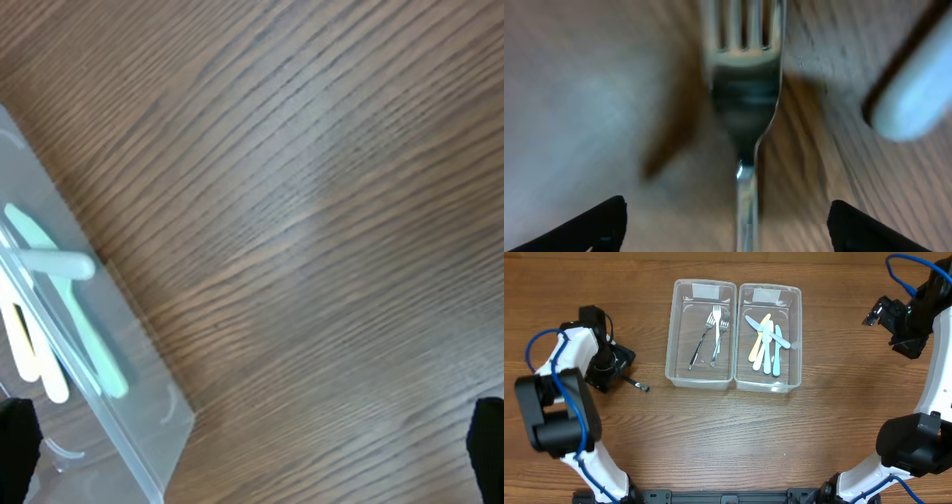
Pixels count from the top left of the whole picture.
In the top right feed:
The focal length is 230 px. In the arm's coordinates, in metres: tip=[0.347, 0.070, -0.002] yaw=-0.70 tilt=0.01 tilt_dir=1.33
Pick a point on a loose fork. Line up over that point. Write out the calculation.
Loose fork: at (745, 83)
Where the gripper would land: (727, 194)
Offset right in the image ~ 0.006 m
Offset up in the image ~ 0.052 m
Image right, in the arm's axes = (cos(yaw), sin(yaw)) = (cos(-0.70), sin(-0.70)) = (0.765, -0.644)
Image up, in the arm's axes = (-sin(yaw), cos(yaw)) = (0.644, 0.765)
Move = offset right * image right + offset up * image up = 0.006 * (0.765, -0.644) + 0.052 * (0.644, 0.765) = (0.038, 0.036) m
Goal = tip + move = (0.347, 0.070) + (0.038, 0.036) = (0.385, 0.106) m
Distance to move = sqrt(0.038**2 + 0.036**2) = 0.052 m
Lined up already (within 0.02 m)? 0.052 >= 0.02, so no
